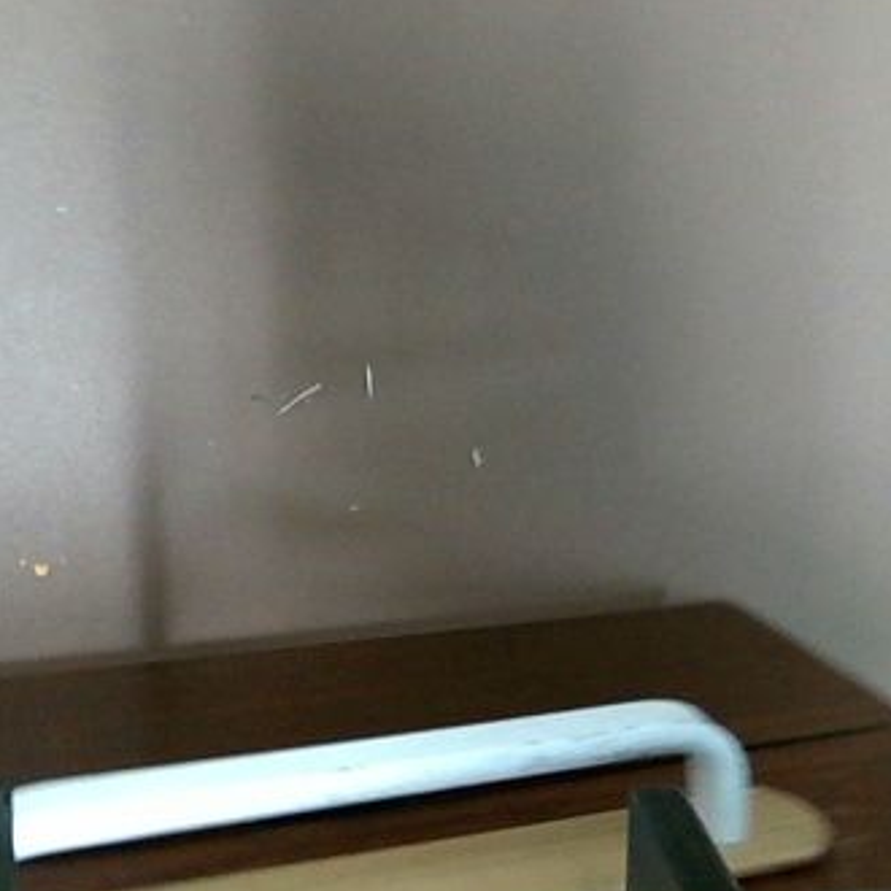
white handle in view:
YES
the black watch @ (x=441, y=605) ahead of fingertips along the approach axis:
No black watch visible
